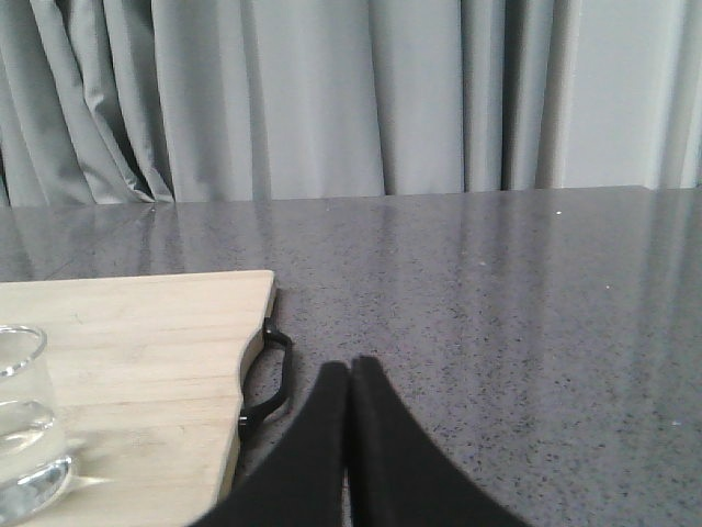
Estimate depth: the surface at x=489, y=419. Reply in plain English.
The surface at x=489, y=419 has a depth from the camera of 27.6 cm.
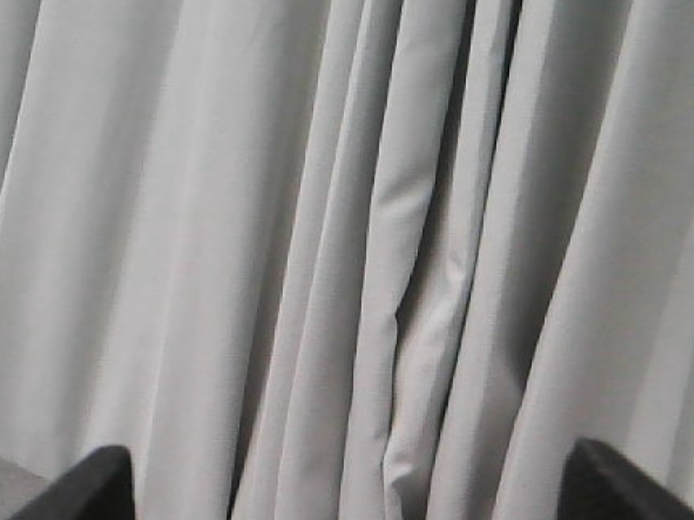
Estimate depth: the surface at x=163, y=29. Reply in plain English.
The surface at x=163, y=29 has a depth from the camera of 80.6 cm.
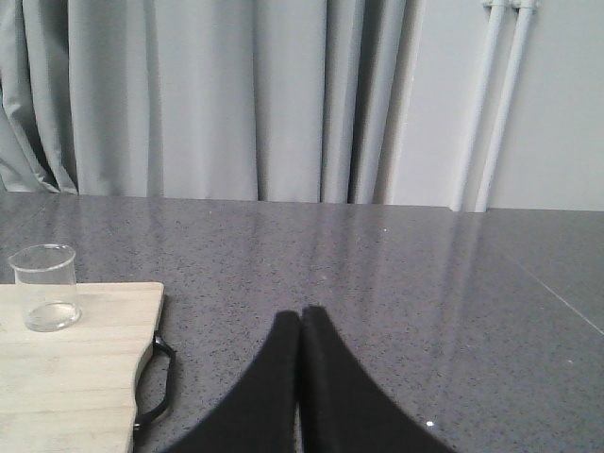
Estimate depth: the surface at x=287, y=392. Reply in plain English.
The surface at x=287, y=392 has a depth from the camera of 7.7 cm.
